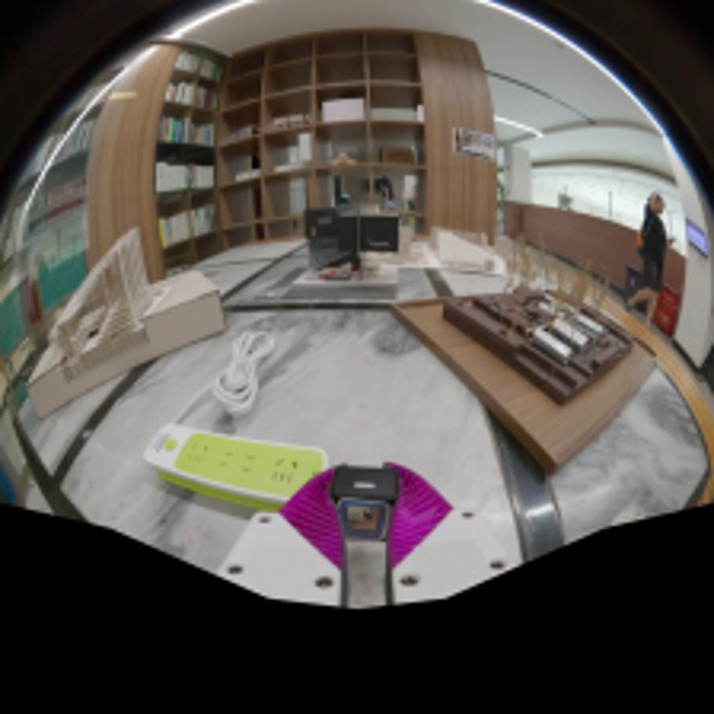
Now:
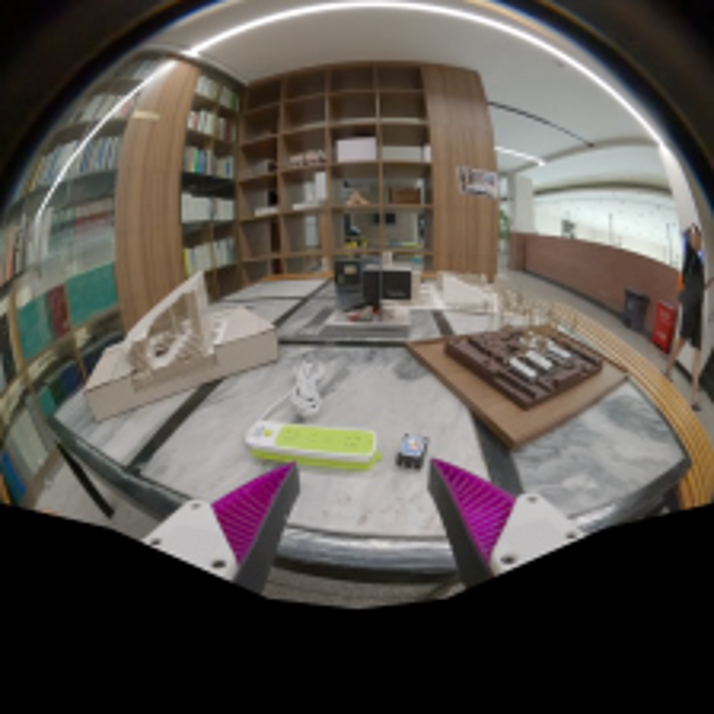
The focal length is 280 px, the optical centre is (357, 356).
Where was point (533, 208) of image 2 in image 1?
[530, 180]
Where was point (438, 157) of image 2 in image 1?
[431, 118]
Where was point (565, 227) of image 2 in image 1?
[562, 201]
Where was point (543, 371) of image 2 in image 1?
[577, 348]
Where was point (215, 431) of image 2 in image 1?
[127, 434]
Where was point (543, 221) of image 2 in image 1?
[540, 193]
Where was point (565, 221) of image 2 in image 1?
[562, 195]
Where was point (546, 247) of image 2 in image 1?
[544, 217]
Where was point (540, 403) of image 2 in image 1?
[578, 395]
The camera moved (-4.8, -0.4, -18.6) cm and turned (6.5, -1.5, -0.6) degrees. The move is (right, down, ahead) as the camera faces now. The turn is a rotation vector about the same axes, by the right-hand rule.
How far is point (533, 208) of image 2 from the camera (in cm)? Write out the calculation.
Same point in image 1: (530, 180)
Lens distortion: too large to triangulate
Estimated depth ≈ 559.7 cm
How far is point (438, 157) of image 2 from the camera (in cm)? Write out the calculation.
Same point in image 1: (431, 118)
Lens distortion: too large to triangulate
Estimated depth ≈ 227.5 cm
